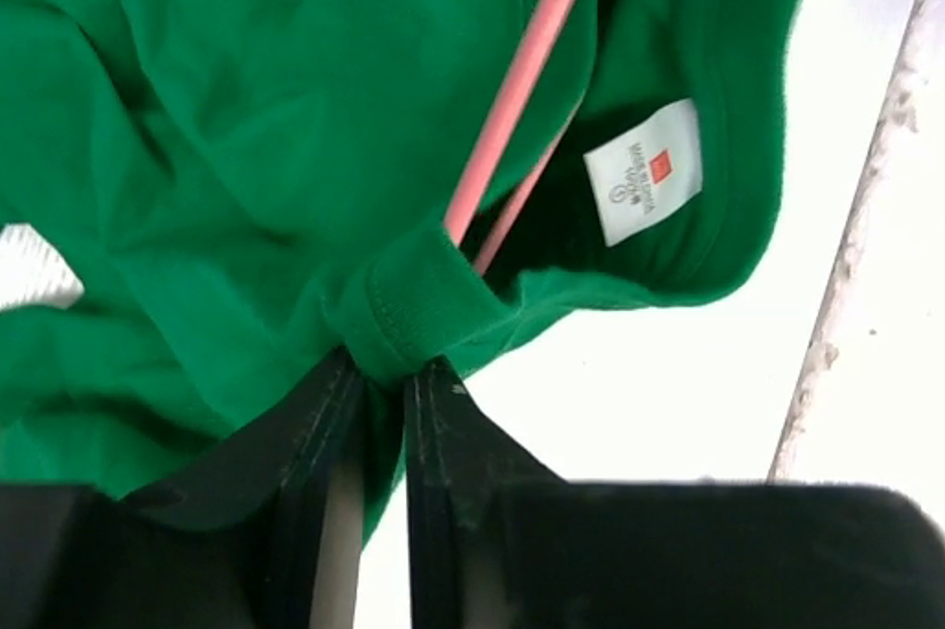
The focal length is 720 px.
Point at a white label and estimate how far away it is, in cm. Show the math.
Location: (648, 171)
Edge pixels: (598, 202), (699, 142)
Apparent size = sqrt((699 - 598)**2 + (202 - 142)**2) = 117 px
Physical size ~ 2.8 cm
Depth = focal length * physical size / apparent size = 720 * 2.8 / 117 = 17.2 cm
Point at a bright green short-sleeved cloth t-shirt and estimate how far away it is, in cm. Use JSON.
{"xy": [210, 56], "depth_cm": 26.4}
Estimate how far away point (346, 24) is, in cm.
23.2
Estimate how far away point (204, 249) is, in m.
0.27
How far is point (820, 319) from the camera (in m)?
0.38
